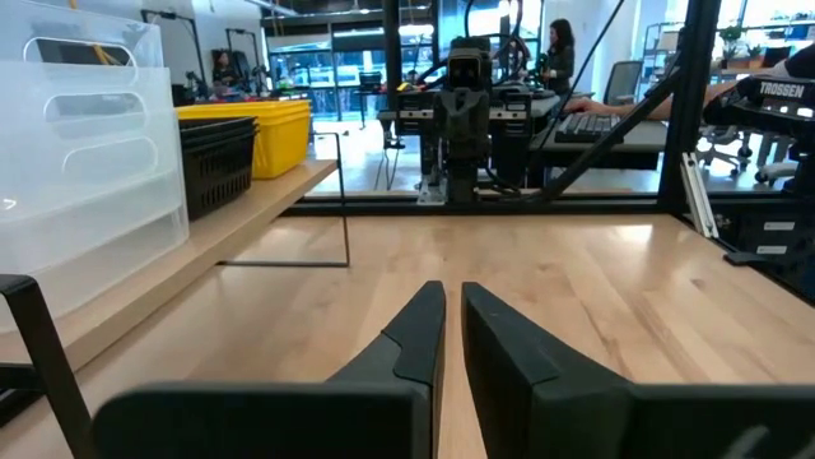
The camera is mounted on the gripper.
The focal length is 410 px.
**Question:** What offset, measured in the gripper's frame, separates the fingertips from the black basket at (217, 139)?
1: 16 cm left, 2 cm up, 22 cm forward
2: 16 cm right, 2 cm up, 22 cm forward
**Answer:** 1

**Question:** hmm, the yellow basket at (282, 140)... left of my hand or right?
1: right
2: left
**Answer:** 2

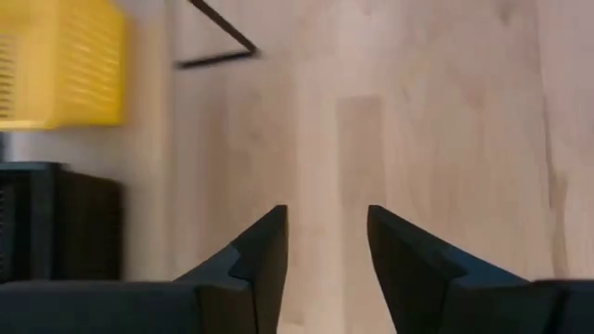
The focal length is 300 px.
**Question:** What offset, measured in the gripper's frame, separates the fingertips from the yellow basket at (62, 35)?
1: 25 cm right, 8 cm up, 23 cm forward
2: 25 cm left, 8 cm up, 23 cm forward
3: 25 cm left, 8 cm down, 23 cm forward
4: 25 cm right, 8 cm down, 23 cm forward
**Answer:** 2

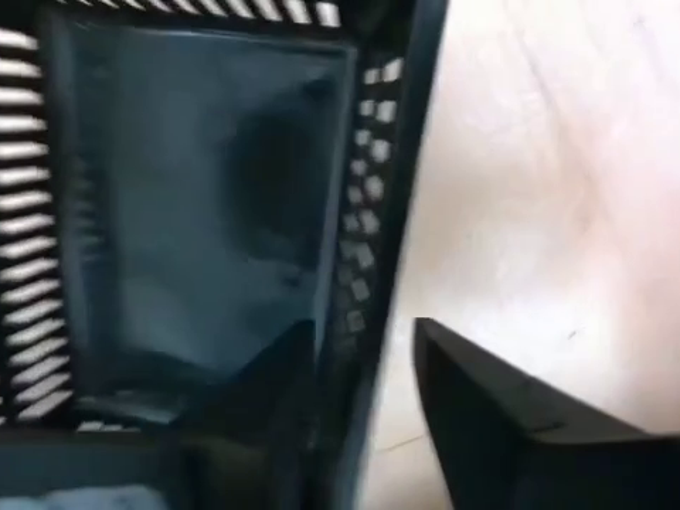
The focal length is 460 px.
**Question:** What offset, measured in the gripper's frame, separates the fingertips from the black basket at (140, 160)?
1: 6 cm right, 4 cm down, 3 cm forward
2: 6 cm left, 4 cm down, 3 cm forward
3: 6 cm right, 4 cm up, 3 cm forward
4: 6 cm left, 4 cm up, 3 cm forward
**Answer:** 4

